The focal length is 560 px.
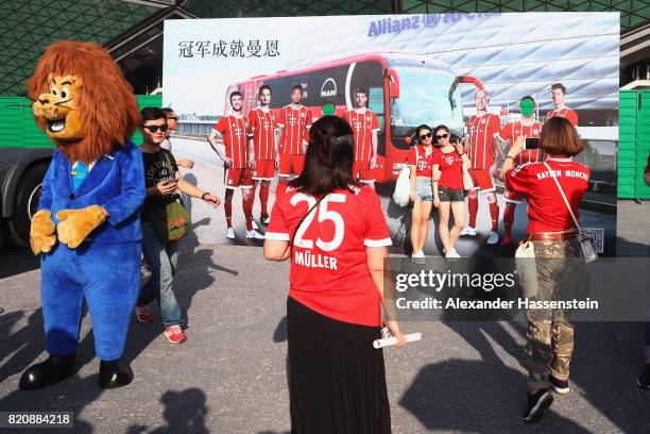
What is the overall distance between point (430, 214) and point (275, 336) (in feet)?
11.7

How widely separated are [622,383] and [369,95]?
4.90 m

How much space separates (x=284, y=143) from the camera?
780cm

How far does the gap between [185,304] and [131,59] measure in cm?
2899

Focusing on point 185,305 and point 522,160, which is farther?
point 522,160

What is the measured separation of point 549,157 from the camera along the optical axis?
3484 mm

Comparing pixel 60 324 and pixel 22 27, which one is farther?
pixel 22 27

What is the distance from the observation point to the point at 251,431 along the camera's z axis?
313 centimetres

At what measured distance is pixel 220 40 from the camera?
25.8ft

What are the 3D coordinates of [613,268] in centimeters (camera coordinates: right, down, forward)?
(357, 64, 694)

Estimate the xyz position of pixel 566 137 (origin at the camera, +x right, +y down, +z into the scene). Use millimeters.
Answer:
(1447, -474, 3357)

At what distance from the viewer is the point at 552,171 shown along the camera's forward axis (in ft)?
11.1

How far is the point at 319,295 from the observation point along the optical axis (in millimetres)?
2354

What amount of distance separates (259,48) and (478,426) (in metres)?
6.09

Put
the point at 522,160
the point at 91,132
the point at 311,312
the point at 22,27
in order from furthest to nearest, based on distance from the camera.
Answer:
1. the point at 22,27
2. the point at 522,160
3. the point at 91,132
4. the point at 311,312

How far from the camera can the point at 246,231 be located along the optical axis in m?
8.02

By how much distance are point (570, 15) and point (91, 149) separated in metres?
6.27

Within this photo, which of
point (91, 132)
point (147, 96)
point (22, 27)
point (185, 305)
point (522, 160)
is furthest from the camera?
point (22, 27)

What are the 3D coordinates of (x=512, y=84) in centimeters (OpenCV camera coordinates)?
(246, -173, 735)

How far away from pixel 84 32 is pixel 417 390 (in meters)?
42.1

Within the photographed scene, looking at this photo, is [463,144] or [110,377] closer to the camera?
[110,377]

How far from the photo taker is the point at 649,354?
361cm

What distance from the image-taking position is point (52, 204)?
12.3 feet
